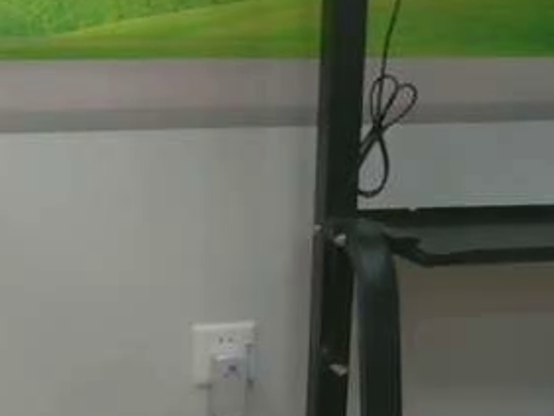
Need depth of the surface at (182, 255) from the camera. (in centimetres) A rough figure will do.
100 centimetres.
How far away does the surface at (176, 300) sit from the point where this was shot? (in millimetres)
1009 millimetres.
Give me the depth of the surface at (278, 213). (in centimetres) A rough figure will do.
104 centimetres.
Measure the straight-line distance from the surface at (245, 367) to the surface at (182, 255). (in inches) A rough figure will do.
7 inches.
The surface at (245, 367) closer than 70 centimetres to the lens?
No.
